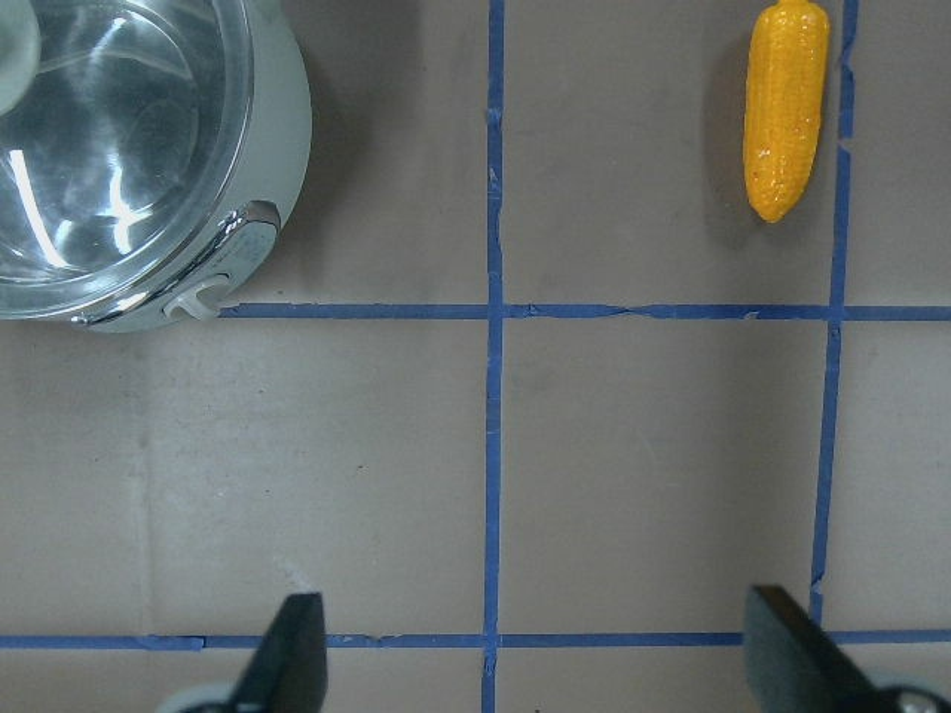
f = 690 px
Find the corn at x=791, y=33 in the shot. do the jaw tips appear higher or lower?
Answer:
Lower.
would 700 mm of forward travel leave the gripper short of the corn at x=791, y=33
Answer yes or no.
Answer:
No.
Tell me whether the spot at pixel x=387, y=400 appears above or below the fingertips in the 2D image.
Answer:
Above.
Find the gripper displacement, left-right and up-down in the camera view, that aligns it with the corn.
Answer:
179 mm to the right; 232 mm up.
